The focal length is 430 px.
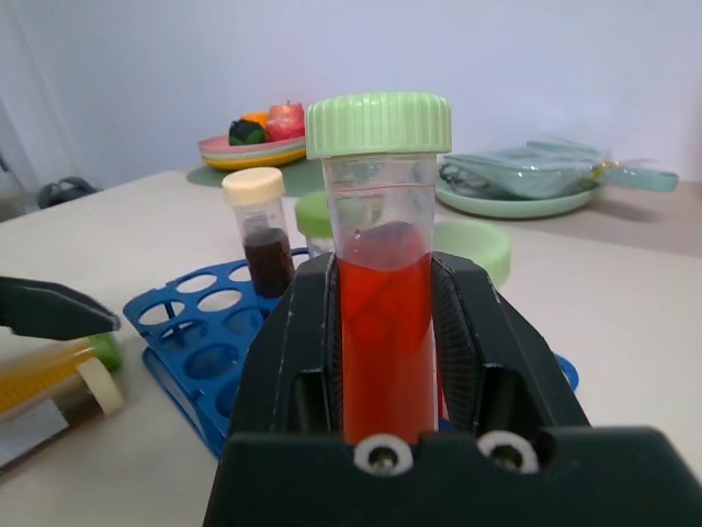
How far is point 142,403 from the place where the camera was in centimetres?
25.9

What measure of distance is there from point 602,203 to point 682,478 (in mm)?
462

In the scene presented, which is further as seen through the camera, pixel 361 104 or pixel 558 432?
pixel 361 104

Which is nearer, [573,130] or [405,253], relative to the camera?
[405,253]

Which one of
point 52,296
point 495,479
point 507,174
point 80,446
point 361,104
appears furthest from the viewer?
point 507,174

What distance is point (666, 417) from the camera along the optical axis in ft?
0.68

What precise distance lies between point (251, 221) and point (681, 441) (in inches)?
9.33

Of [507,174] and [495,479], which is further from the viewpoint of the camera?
[507,174]

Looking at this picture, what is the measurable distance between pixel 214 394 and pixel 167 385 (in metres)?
0.09

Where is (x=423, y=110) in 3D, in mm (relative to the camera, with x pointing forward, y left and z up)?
(88, -16, 31)

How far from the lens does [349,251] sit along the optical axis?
101 mm

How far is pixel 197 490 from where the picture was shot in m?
0.20

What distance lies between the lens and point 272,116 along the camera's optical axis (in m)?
0.74

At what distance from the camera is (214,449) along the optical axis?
208mm

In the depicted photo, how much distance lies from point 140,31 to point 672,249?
1.01 m

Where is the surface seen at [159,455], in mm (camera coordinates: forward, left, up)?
(224, 99, -102)

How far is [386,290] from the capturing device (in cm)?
10.0

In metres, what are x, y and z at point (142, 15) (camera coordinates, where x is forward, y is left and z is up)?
(0.879, 0.424, 0.509)

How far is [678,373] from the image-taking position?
229 mm

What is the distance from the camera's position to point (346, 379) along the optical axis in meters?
0.11

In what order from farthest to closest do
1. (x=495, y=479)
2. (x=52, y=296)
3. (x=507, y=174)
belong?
1. (x=507, y=174)
2. (x=52, y=296)
3. (x=495, y=479)

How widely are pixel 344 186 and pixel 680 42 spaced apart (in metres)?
0.51

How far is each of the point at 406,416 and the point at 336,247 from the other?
0.05 m
